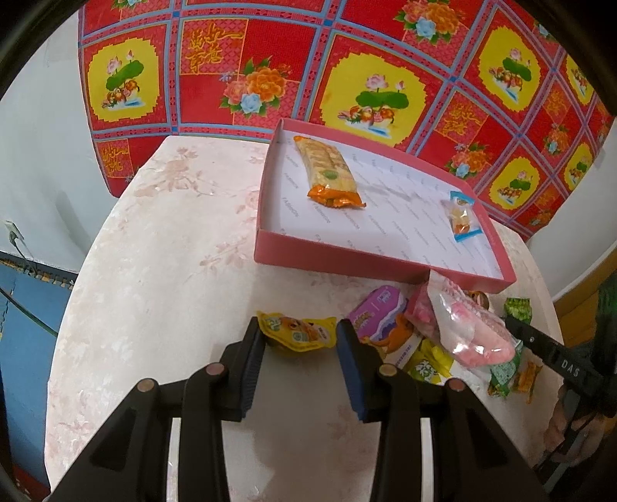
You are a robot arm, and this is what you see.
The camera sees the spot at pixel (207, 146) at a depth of twenty-two centimetres.
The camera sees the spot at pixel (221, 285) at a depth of fourteen centimetres.
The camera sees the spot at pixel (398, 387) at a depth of seven centimetres.
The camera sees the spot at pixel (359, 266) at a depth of sixteen centimetres.
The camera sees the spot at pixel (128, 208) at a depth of fifteen centimetres.
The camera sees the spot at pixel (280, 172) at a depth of twenty-one centimetres.
